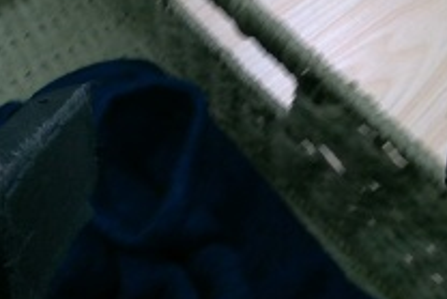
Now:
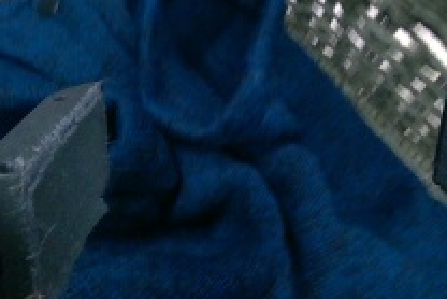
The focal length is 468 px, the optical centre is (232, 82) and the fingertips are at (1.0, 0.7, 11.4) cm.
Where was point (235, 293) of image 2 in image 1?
out of view
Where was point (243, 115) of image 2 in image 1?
[167, 224]
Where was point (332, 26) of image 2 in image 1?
[257, 132]
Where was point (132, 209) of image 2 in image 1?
out of view
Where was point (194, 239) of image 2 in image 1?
out of view
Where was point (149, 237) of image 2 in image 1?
out of view
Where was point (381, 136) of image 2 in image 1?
[306, 225]
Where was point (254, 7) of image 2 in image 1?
[184, 123]
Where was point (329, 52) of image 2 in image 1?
[261, 150]
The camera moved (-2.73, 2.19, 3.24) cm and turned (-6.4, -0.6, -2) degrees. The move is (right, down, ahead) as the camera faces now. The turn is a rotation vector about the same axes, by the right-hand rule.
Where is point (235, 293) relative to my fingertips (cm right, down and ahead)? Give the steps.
In image 1: out of view, so can't triangulate
Depth by eye ≈ 13.7 cm
Right of the camera = (x − centre x) × depth / focal length = (235 − 232) × 13.7 / 468 = 0.1 cm
Down from the camera = (y − centre y) × depth / focal length = (293 − 82) × 13.7 / 468 = 6.2 cm
From the fingertips = (right, down, depth) − fingertips = (0.1, 6.2, 13.7) − (1.0, 0.7, 11.4) = (-0.9, 5.5, 2.3) cm
If I closed now, would that point be between the fingertips? no
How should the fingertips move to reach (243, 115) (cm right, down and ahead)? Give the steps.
In image 1: (167, 224)
Lens distortion: small
With the camera's turn undone = (167, 224) rotated by (6.4, 0.6, 2) degrees = (170, 166)
Shift in x = 170 − 243 = -73 px
Pixels from centre = 170 − 232 = -62 px
Depth = (focal length × move right − pixels from centre × move ahead) / shift = (468 × (-2.73) − (-62) × 3.24) / (-73) = (-1277.64 − (-200.88)) / (-73) = -1076.76 / (-73) = 14.8 cm
Right of the camera = (x − centre x) × depth / focal length = (243 − 232) × 14.8 / 468 = 0.3 cm
Down from the camera = (y − centre y) × depth / focal length = (115 − 82) × 14.8 / 468 = 1.0 cm
From the fingertips = (right, down, depth) − fingertips = (0.3, 1.0, 14.8) − (1.0, 0.7, 11.4) = (-0.7, 0.3, 3.4) cm
If I closed now, would that point be between the fingertips? no
